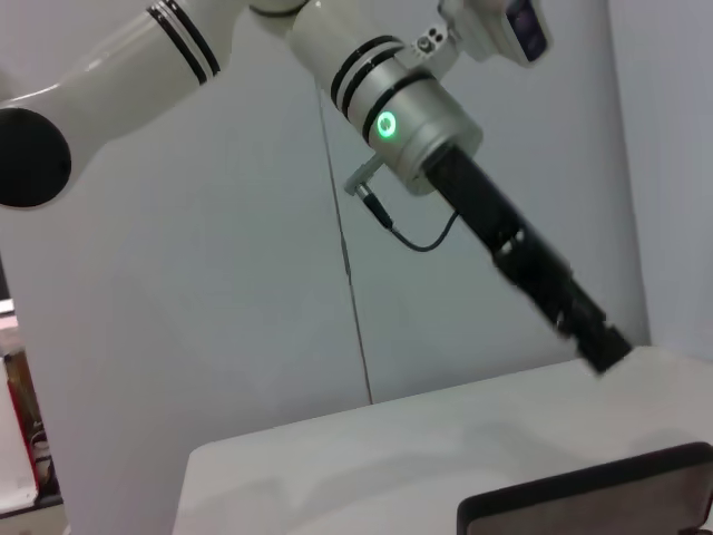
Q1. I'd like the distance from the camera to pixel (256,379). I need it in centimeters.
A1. 87.1 cm, roughly.

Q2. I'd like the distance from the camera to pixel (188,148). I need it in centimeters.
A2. 82.3 cm, roughly.

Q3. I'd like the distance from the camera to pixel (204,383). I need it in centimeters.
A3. 86.5 cm, roughly.

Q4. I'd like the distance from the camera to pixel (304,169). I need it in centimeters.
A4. 84.1 cm, roughly.

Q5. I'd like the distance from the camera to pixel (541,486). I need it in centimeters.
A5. 37.2 cm, roughly.

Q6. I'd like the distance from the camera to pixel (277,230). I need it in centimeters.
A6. 84.9 cm, roughly.

